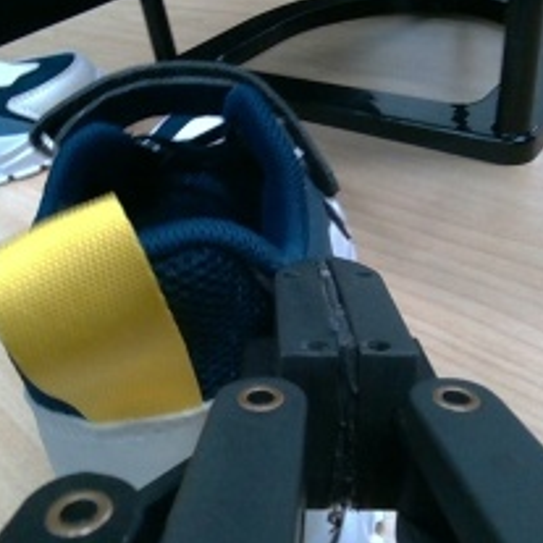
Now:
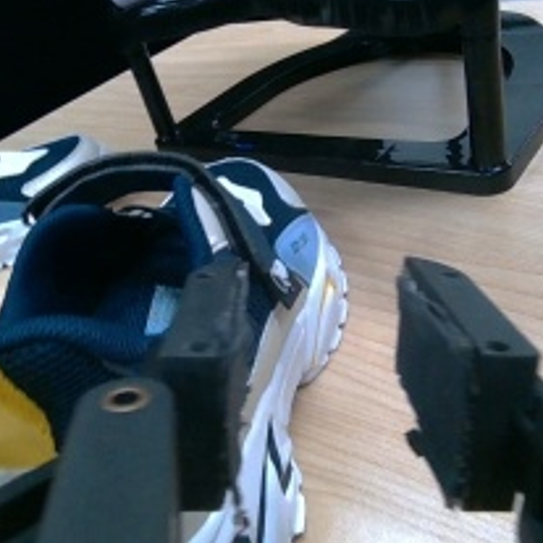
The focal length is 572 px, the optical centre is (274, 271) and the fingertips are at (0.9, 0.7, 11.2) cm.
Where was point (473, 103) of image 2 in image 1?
[508, 65]
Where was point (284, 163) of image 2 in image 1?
[296, 110]
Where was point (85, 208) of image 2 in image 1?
[111, 128]
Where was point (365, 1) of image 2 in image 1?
out of view
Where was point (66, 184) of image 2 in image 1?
[90, 98]
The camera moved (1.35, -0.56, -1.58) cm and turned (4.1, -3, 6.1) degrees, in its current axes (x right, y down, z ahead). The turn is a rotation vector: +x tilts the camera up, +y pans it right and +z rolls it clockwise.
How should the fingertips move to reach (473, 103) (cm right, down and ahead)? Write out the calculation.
In image 1: (508, 65)
Lens distortion: small
With the camera's turn undone = (508, 65) rotated by (-4.1, 3, -6.1) degrees = (516, 81)
Parallax in x = 516 - 473 = 43 px
Pixels from centre = 516 - 274 = 242 px
Depth = (focal length * move right - pixels from centre * move ahead) / parallax = (572 * 1.35 - 242 * (-1.58)) / 43 = (772.2 - (-382.36)) / 43 = 1154.56 / 43 = 26.9 cm
Right of the camera = (x - centre x) * depth / focal length = (473 - 274) * 26.9 / 572 = 9.4 cm
Down from the camera = (y - centre y) * depth / focal length = (103 - 271) * 26.9 / 572 = -7.9 cm
Offset = (right, down, depth) - fingertips = (9.4, -7.9, 26.9) - (0.9, 0.7, 11.2) = (8.5, -8.6, 15.7) cm
Between the fingers? no
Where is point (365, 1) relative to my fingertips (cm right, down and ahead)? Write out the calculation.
In image 1: out of view, so can't triangulate
Estimated depth: about 24.7 cm
Right of the camera: about 4.0 cm
Down from the camera: about -11.8 cm
Offset = (right, down, depth) - fingertips = (4.0, -11.8, 24.7) - (0.9, 0.7, 11.2) = (3.1, -12.5, 13.5) cm
Between the fingers? no
